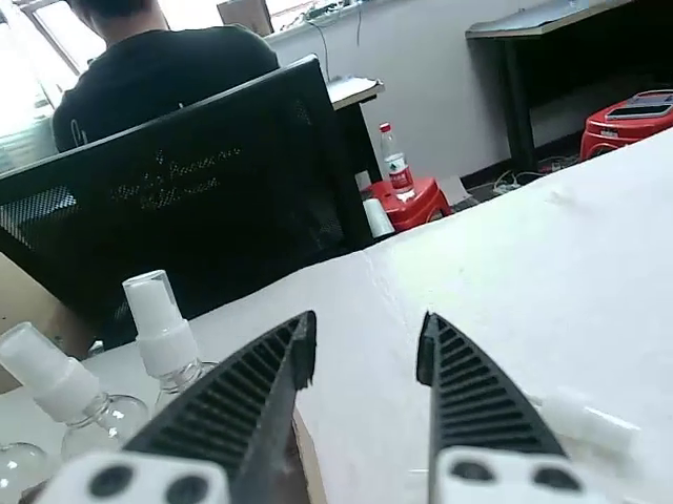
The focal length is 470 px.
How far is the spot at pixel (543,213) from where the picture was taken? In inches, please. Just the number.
16.3
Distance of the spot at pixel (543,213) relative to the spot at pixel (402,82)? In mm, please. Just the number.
1475
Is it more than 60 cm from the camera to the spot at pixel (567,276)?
no
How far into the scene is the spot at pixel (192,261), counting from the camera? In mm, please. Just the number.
625
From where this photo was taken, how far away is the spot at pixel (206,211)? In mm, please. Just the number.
585
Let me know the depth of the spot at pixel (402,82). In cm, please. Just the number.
176.2
